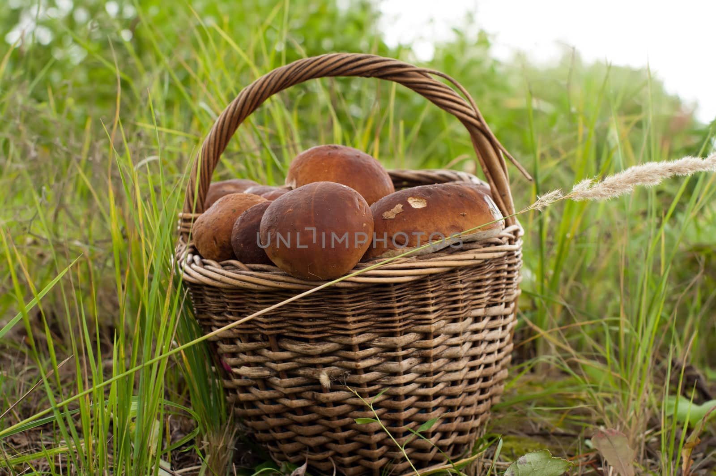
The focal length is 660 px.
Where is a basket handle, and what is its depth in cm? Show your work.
Position in the image: (364, 70)
Edge pixels: (221, 113), (482, 116)
Size in pixels = √((482 − 221)² + (116 − 113)²) = 261 px
Real size ≈ 24.2 cm
Depth = focal length × real size / size in pixels = 660 × 24.2 / 261 = 61.2 cm
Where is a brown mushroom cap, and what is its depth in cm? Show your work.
Position in the image: (431, 219)
Edge pixels: (374, 230), (497, 207)
Size in pixels = √((497 − 374)² + (230 − 207)²) = 125 px
Real size ≈ 10.7 cm
Depth = focal length × real size / size in pixels = 660 × 10.7 / 125 = 56.5 cm
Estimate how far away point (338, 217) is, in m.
0.518
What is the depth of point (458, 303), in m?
0.570
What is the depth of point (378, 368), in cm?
55.5
